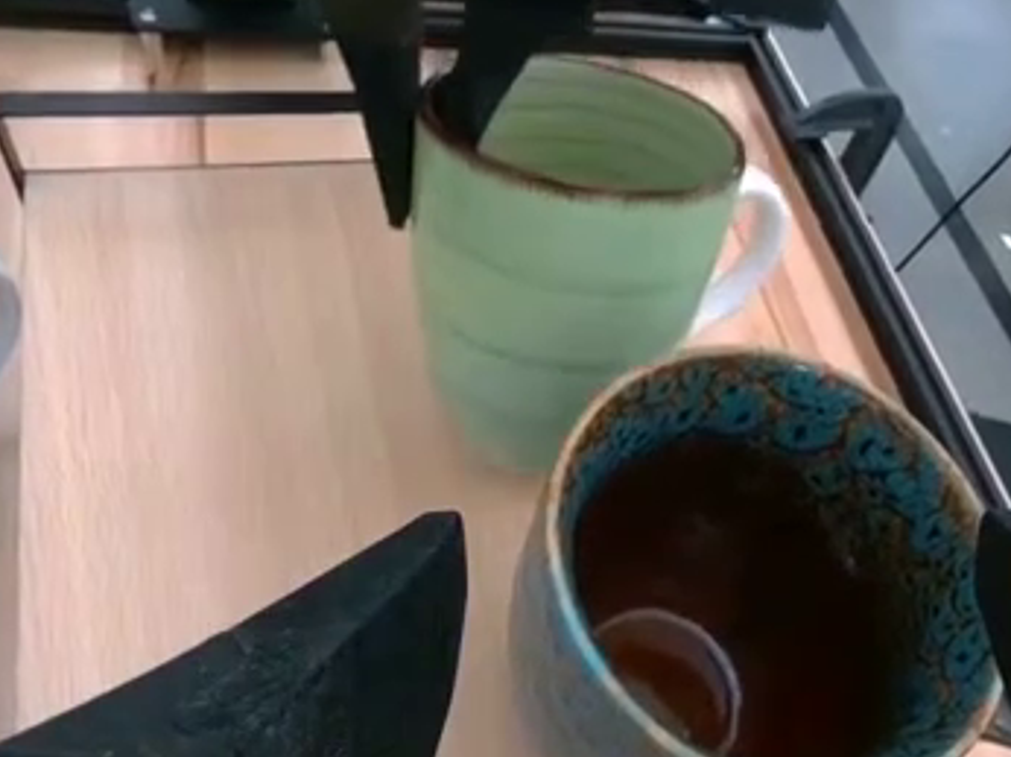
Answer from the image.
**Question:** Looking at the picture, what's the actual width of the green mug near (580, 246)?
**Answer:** 8.1 cm

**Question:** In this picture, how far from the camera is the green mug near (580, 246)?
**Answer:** 24.3 cm

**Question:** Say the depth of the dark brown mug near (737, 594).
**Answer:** 27.1 cm

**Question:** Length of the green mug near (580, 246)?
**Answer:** 12.5 cm

